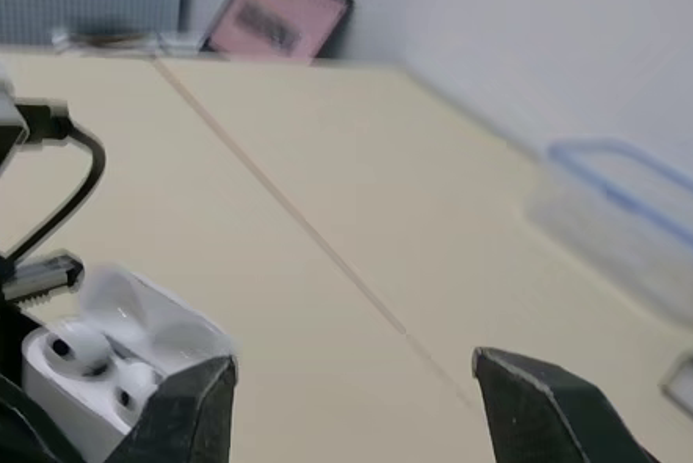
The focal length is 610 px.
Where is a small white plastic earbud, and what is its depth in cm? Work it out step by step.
Position in the image: (77, 349)
Endpoints: (44, 349), (110, 349)
Size in the image = 110 - 44 = 66 px
Real size ≈ 1.7 cm
Depth = focal length × real size / size in the image = 610 × 1.7 / 66 = 15.7 cm
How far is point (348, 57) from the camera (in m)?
1.01
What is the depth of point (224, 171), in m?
0.54
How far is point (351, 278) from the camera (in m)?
0.46
